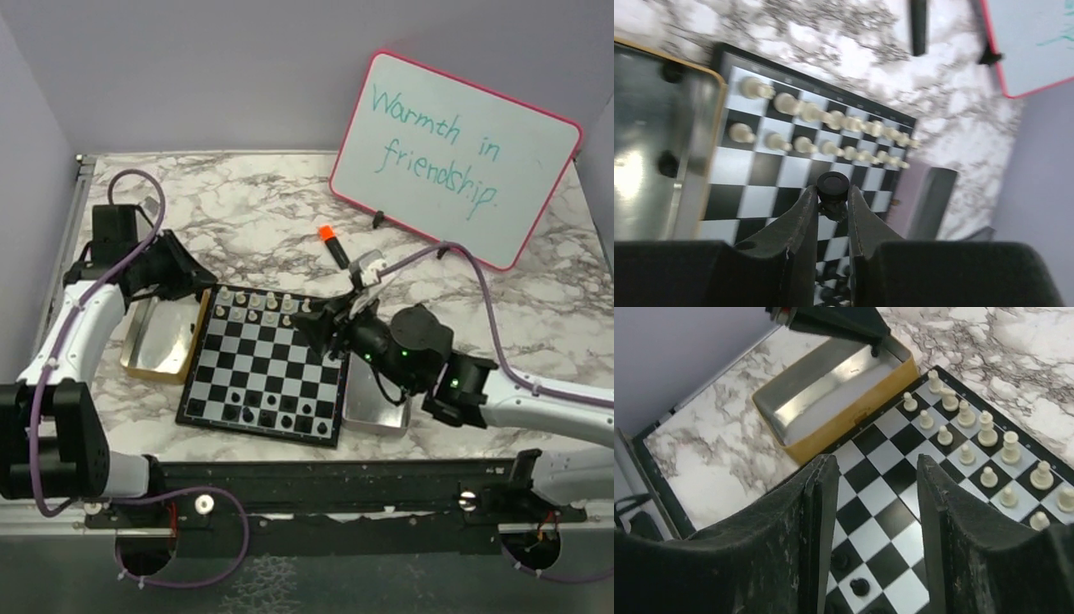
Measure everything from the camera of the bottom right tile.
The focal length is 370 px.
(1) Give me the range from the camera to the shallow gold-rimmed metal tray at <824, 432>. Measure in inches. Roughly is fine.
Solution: Depth: 16 inches.
